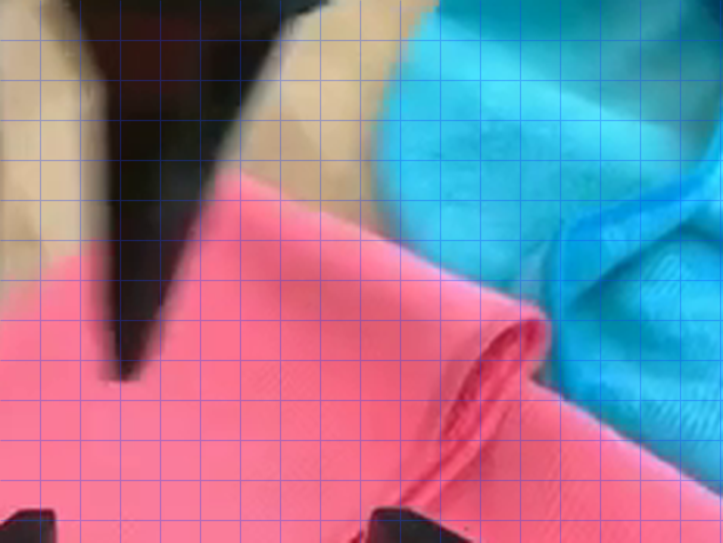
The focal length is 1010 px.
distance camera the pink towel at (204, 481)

21.4 cm.

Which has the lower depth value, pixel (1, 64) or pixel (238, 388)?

Pixel (238, 388).

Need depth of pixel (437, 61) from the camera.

32.7 cm.

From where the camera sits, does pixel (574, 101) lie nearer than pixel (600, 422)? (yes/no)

No.

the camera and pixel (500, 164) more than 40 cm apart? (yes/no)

No.

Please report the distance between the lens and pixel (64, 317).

24.7 cm.

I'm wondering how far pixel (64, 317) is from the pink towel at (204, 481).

6.3 cm.

